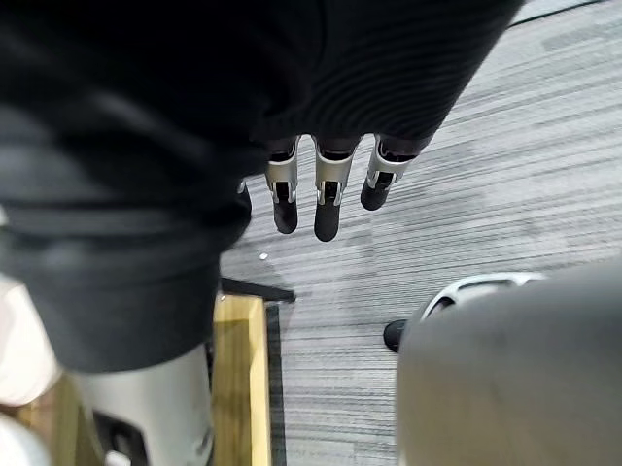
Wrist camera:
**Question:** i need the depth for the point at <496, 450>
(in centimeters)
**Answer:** 11.0 cm.

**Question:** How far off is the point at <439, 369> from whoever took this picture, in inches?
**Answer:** 5.6 in.

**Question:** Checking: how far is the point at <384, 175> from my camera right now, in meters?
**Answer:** 0.132 m.

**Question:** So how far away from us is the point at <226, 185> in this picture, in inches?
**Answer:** 1.9 in.

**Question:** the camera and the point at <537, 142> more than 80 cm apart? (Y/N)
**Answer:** N.

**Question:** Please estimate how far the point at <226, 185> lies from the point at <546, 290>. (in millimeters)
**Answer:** 150 mm.

